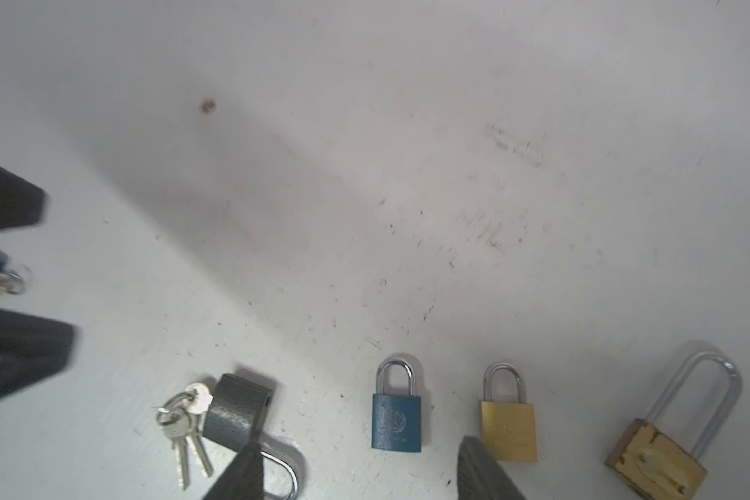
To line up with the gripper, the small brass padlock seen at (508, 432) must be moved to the left in this image.
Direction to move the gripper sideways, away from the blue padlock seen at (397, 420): left.
